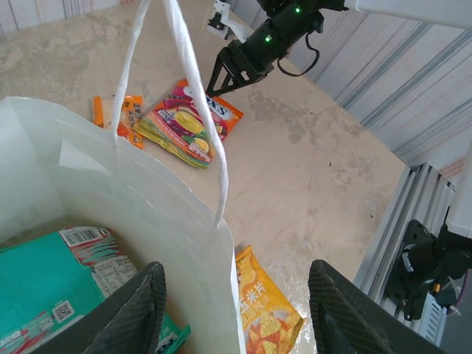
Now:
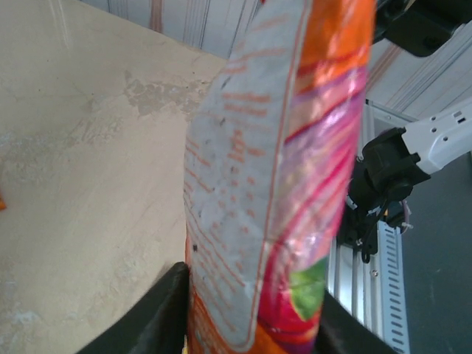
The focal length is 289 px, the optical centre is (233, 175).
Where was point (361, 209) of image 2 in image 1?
[415, 275]
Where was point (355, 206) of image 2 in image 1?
[412, 269]
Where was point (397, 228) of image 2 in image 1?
[444, 308]
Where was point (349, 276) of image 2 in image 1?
hidden
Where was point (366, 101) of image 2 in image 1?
[449, 183]
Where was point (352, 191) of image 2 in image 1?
[413, 255]
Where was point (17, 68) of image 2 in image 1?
[178, 49]
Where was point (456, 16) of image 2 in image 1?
moved
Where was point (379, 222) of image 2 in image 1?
[428, 294]
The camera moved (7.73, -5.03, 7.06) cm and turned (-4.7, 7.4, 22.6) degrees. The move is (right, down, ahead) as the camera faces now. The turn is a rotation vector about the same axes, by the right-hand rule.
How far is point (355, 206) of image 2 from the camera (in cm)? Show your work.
Match in image 1: (412, 269)
Lens distortion: small
With the camera's turn undone = (412, 269) rotated by (4.7, -7.4, -22.6) degrees = (378, 176)
Parallax in y = 176 − 206 = -30 px
Pixels from centre = 176 − 175 = 1 px
Depth = (focal length × move down − pixels from centre × move ahead) ÷ parallax = (289 × (-5.03) − 1 × 7.06) ÷ (-30) = (-1453.67 − 7.06) ÷ (-30) = -1460.73 ÷ (-30) = 48.7 cm
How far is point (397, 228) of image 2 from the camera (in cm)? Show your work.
Match in image 1: (444, 308)
Lens distortion: small
With the camera's turn undone = (444, 308) rotated by (4.7, -7.4, -22.6) degrees = (414, 197)
Parallax in y = 197 − 228 = -31 px
Pixels from centre = 197 − 175 = 22 px
Depth = (focal length × move down − pixels from centre × move ahead) ÷ parallax = (289 × (-5.03) − 22 × 7.06) ÷ (-31) = (-1453.67 − 155.32) ÷ (-31) = -1608.99 ÷ (-31) = 51.9 cm
